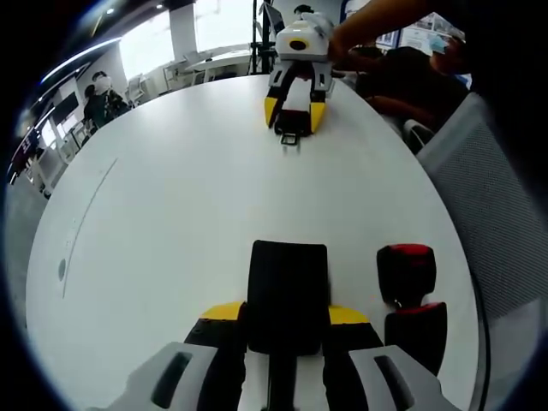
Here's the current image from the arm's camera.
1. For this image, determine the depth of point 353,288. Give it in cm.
It's about 13.2 centimeters away.
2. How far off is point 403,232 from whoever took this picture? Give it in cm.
15.9 centimeters, roughly.
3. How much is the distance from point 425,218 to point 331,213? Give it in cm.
Straight line: 12.5 centimeters.
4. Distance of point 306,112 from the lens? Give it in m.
Roughly 0.236 meters from the viewpoint.
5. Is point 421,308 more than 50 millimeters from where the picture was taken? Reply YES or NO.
YES
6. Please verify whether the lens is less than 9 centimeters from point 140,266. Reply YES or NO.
NO
